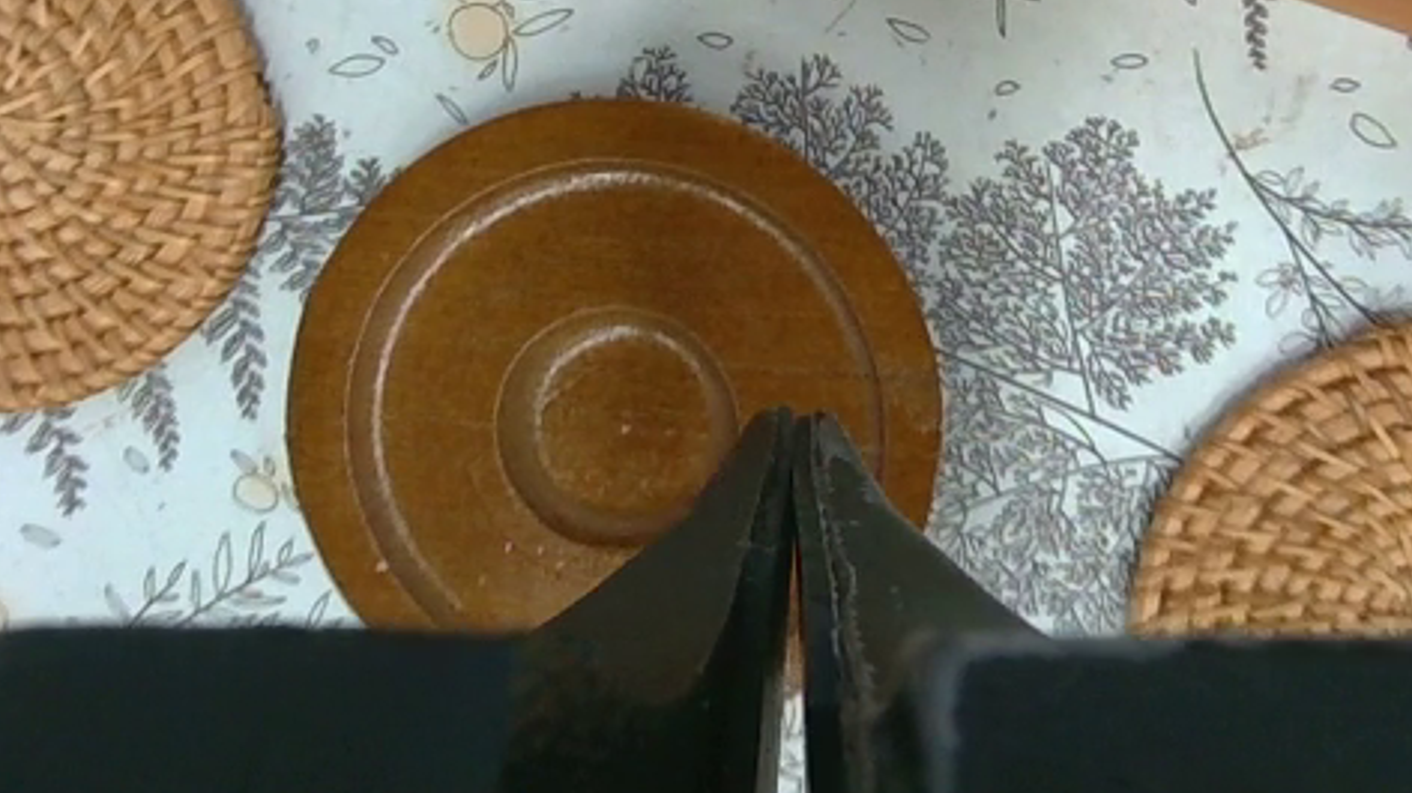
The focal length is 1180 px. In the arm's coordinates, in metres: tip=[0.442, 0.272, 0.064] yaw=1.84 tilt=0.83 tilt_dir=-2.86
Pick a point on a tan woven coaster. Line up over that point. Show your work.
Tan woven coaster: at (55, 130)
Where the gripper would land: (802, 396)
Gap right in the image ≈ -0.127 m
Gap up in the image ≈ 0.045 m
Image right, in the arm's axes = (cos(yaw), sin(yaw)) = (cos(1.84), sin(1.84)) = (-0.266, 0.964)
Image up, in the arm's axes = (-sin(yaw), cos(yaw)) = (-0.964, -0.266)
Move = gap right × image right + gap up × image up = -0.127 × (-0.266, 0.964) + 0.045 × (-0.964, -0.266) = (-0.010, -0.134) m
Target = tip + move = (0.442, 0.272) + (-0.010, -0.134) = (0.432, 0.138) m
Length of the move = √((-0.010)² + (-0.134)²) = 0.134 m
Already lined up (within 0.02 m)? 0.134 ≥ 0.02, so no
